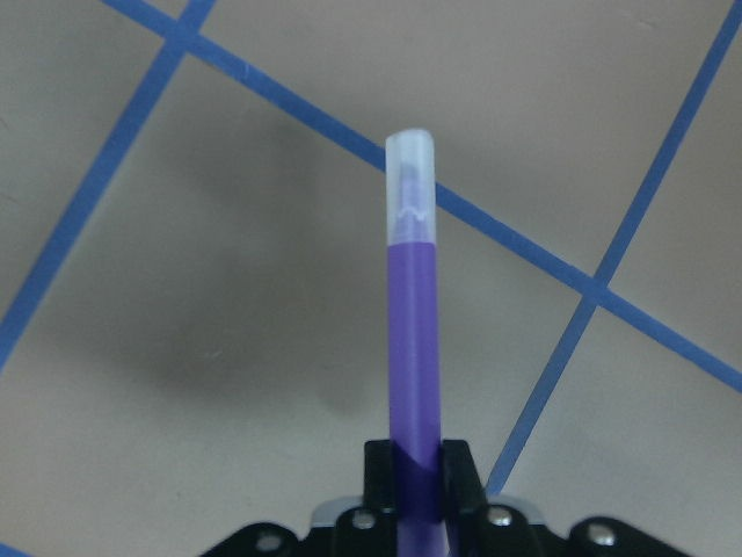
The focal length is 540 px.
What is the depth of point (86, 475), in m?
0.241
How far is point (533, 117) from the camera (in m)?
0.275
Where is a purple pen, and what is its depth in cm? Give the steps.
Position in the image: (410, 174)
Edges: (389, 344), (437, 343)
Apparent size = √((437 − 389)² + (344 − 343)²) = 48 px
Actual size ≈ 1.5 cm
Depth = focal length × actual size ÷ apparent size = 540 × 1.5 ÷ 48 = 16.9 cm
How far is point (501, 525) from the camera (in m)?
0.111
